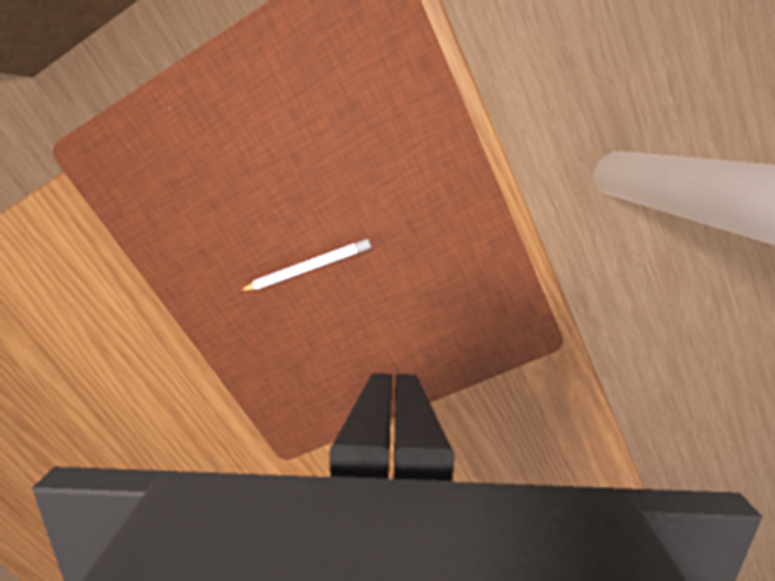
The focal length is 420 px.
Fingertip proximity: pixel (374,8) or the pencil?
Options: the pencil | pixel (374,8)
the pencil
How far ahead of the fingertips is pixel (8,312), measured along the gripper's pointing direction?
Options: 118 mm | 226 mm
226 mm
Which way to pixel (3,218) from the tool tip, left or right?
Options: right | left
left
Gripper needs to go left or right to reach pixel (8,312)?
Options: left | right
left
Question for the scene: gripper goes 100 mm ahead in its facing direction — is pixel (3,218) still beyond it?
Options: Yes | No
Yes
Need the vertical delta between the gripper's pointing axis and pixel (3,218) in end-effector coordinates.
9 mm up
